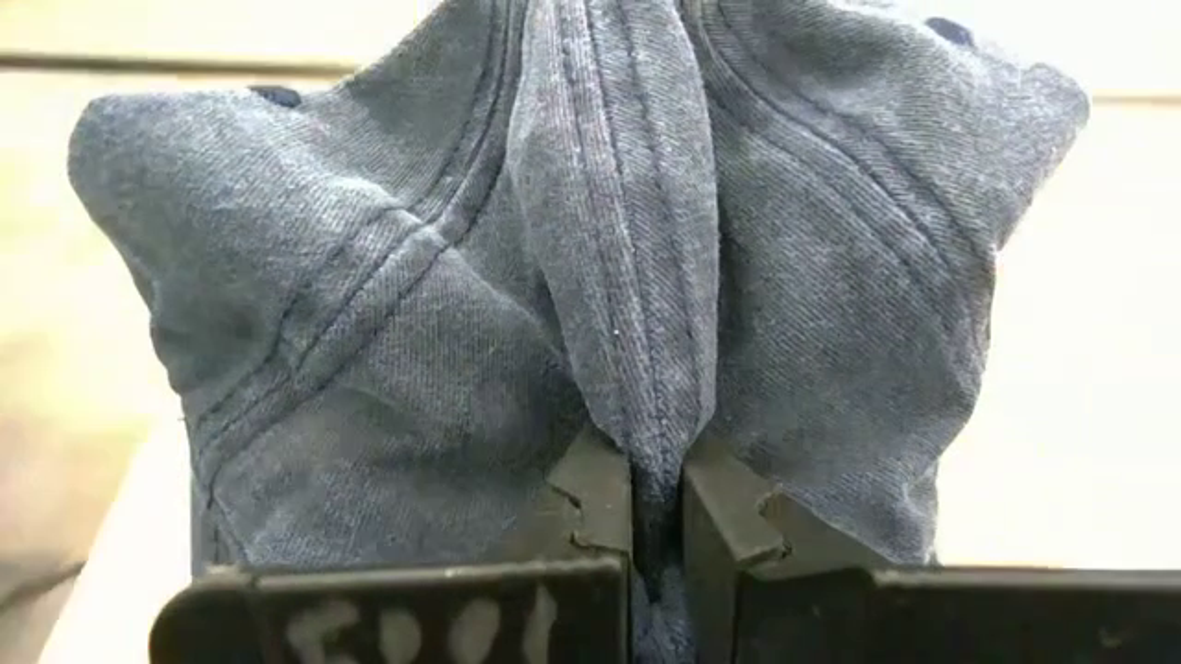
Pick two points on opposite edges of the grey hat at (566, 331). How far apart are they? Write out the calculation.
True size ≈ 15.8 cm
Edge pixels: (152, 331), (986, 331)
Apparent size = 986 − 152 = 834 px
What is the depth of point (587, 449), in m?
0.09
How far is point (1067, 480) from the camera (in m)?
0.35
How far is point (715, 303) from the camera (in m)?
0.10
